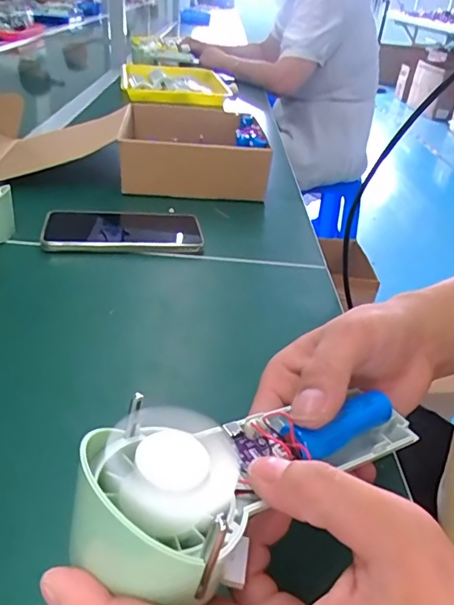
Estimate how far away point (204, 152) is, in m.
0.654
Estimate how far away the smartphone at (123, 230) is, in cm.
52.6
